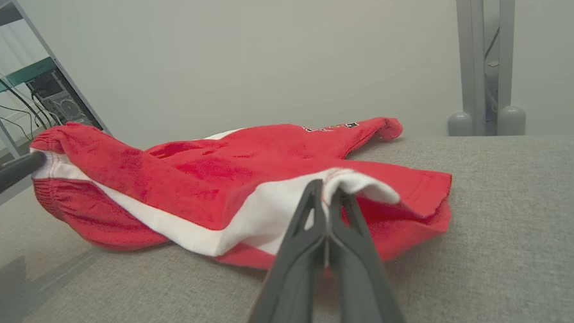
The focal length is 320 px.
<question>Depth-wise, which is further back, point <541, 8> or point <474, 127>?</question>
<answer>point <474, 127></answer>
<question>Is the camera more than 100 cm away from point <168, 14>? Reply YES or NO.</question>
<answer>NO.</answer>
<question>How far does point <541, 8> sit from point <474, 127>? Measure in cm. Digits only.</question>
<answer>20.0</answer>
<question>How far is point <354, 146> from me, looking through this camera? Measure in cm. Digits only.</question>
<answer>29.2</answer>
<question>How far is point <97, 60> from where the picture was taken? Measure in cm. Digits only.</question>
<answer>87.3</answer>
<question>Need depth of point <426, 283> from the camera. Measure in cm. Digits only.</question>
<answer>15.1</answer>
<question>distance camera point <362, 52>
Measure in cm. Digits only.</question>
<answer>53.3</answer>
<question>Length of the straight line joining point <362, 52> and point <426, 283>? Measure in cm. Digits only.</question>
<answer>46.0</answer>
